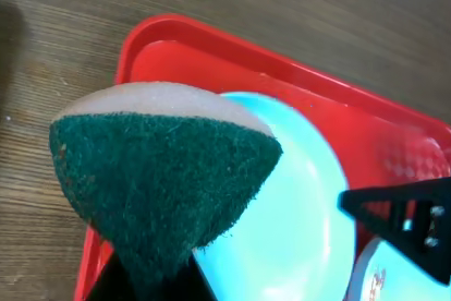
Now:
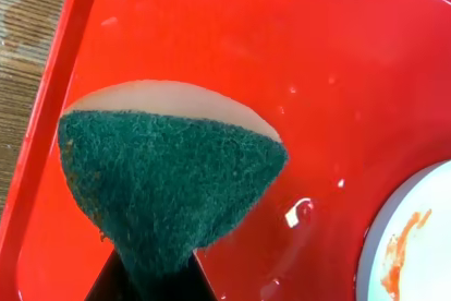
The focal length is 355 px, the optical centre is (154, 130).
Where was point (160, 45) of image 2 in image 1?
hidden
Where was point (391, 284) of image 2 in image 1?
out of view
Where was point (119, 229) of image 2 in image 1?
on the gripper
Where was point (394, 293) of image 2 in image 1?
out of view
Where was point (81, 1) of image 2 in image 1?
hidden
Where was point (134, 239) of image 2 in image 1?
on the gripper
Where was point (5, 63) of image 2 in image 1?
[49, 199]
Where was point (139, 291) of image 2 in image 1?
on the gripper
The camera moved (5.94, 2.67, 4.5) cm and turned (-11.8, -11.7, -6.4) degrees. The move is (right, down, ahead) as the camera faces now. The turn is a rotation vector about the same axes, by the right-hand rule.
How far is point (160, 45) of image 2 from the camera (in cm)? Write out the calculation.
In image 1: hidden, so can't triangulate
Depth by eye ≈ 20.7 cm
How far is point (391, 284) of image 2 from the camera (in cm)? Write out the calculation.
In image 1: out of view, so can't triangulate
Depth by eye ≈ 24.7 cm
